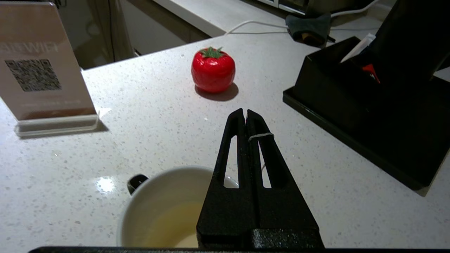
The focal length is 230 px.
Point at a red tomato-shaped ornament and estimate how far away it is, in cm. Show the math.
Pixel: (213, 70)
Edge pixels: (191, 69), (235, 69)
Size in pixels = 235 - 191 = 44 px
True size ~ 7.3 cm
Distance = focal length * true size / size in pixels = 230 * 7.3 / 44 = 38.2 cm
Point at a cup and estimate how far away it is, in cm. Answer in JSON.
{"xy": [160, 215], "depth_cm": 18.7}
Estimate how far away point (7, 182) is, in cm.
25.7
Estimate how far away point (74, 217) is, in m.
0.238
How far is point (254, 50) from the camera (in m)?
0.539
